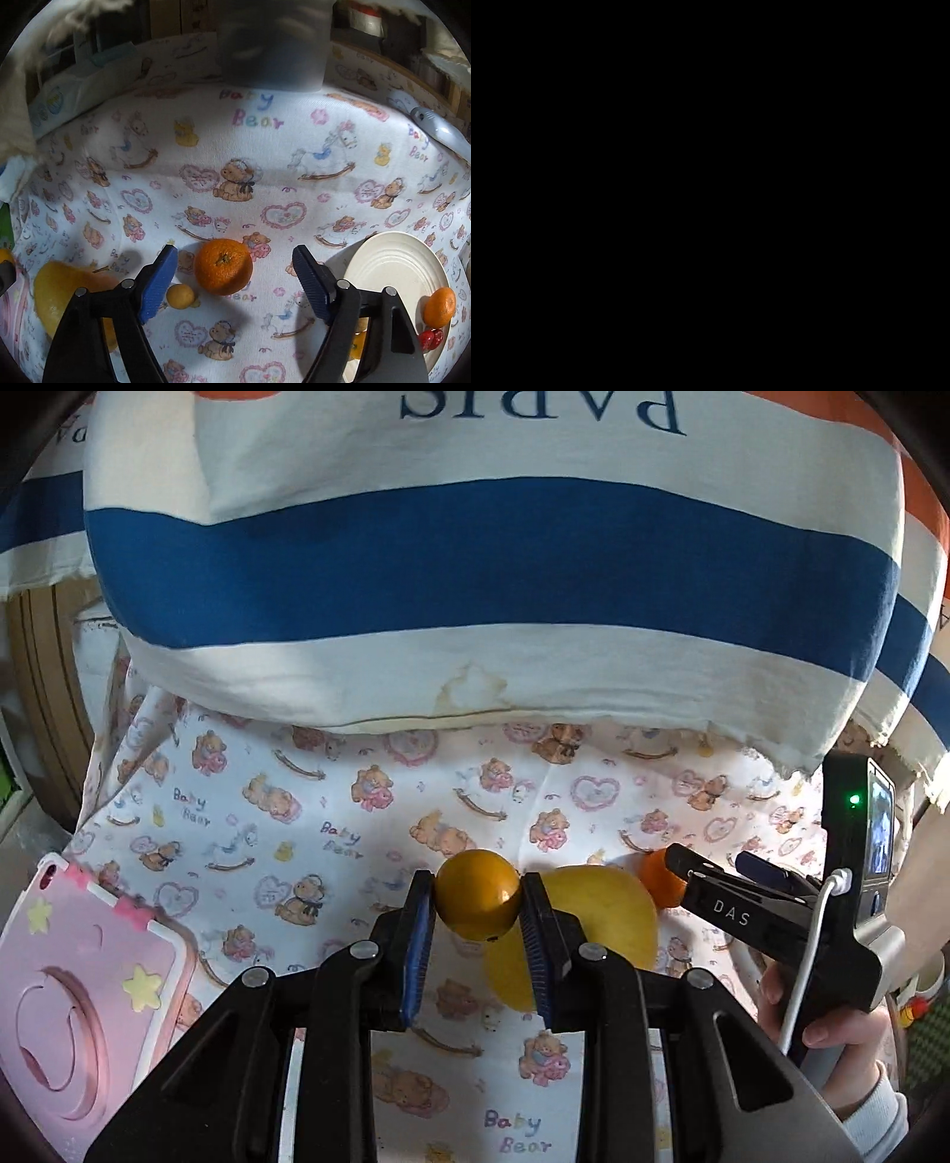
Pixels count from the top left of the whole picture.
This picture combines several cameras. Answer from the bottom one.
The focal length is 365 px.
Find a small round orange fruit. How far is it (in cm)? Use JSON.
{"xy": [479, 895], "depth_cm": 10.5}
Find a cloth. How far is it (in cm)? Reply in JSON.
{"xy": [266, 819], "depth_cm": 24.0}
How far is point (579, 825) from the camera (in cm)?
26.8
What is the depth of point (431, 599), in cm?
13.0
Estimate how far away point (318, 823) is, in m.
0.246
